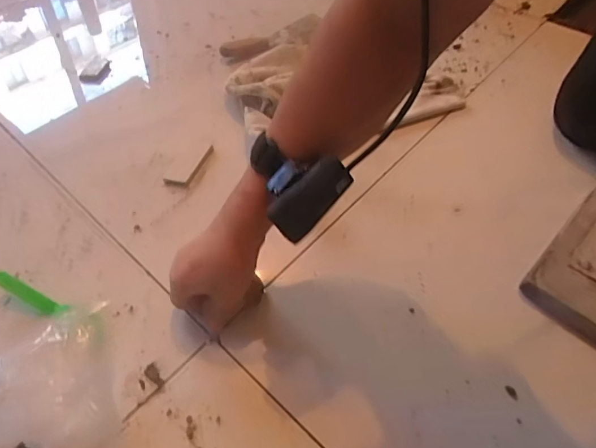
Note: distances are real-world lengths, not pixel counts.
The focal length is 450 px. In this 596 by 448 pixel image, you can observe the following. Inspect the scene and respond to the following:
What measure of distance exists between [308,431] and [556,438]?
203 mm

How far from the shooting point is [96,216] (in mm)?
508

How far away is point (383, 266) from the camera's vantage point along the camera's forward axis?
0.511 metres

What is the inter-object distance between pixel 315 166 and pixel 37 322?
31.3 cm

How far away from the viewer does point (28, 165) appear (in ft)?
1.780

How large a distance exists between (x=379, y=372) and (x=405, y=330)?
0.051m

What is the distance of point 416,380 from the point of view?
0.443 m

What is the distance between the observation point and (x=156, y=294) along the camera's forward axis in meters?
0.461

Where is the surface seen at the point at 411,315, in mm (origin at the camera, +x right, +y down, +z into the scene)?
(109, 89, 479)

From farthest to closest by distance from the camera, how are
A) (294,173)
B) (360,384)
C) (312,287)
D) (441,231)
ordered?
1. (441,231)
2. (312,287)
3. (360,384)
4. (294,173)

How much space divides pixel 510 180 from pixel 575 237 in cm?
10.3

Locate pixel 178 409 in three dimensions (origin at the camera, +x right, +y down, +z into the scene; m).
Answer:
(-0.109, 0.165, 0.403)

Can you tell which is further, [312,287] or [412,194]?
[412,194]

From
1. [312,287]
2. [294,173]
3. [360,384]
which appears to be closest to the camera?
[294,173]

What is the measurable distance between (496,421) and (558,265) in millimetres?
170

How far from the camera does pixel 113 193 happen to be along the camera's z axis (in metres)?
0.527

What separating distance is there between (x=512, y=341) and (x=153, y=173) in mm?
431

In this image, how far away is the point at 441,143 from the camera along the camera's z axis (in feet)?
2.036

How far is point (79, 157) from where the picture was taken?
1.797 feet

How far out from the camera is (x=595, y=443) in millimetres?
424

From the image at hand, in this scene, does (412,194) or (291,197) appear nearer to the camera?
(291,197)

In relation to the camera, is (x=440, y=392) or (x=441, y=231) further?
(x=441, y=231)

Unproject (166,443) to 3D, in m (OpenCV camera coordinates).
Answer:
(-0.114, 0.186, 0.386)
